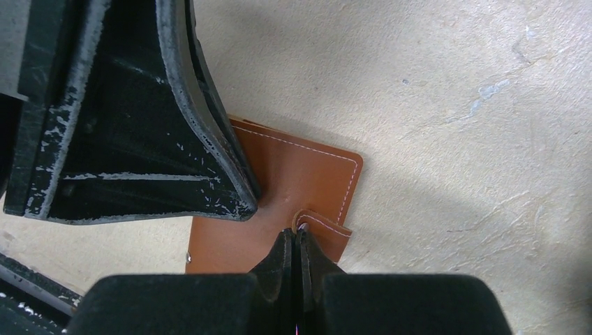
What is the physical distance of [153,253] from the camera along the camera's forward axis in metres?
0.196

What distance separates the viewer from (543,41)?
126 millimetres

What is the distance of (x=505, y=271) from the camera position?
0.155 meters

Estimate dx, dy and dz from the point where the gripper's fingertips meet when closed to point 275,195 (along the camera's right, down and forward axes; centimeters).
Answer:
(-1.2, -1.4, 1.3)

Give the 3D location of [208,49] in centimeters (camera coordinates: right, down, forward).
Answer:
(-4.8, -6.3, 15.4)

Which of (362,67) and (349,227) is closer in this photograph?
(362,67)

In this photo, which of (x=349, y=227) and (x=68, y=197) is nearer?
(x=68, y=197)

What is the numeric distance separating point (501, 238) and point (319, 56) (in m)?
0.128

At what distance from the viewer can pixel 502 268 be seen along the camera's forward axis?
155mm

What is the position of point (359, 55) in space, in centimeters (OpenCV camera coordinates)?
(2.7, -5.5, 14.2)

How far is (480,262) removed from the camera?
157mm

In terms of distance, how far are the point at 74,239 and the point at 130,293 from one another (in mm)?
224

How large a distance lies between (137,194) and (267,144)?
0.063m

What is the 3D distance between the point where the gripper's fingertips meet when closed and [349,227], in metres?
0.033

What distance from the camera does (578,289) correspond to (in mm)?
151

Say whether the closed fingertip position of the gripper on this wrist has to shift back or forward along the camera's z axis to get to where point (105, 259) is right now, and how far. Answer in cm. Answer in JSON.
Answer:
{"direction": "forward", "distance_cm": 5.7}

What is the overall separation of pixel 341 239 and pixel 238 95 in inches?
3.68

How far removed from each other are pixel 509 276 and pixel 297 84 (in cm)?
14.7

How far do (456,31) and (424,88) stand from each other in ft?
0.089

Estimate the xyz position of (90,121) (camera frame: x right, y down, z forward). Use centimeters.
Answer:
(-6.1, -1.4, 8.6)

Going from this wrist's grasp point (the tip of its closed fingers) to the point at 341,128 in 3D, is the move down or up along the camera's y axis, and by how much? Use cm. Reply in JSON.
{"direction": "up", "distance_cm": 4.8}

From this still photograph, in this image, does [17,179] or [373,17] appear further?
[373,17]

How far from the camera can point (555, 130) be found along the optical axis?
0.440ft

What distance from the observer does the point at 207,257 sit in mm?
184

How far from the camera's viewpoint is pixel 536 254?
5.90 inches
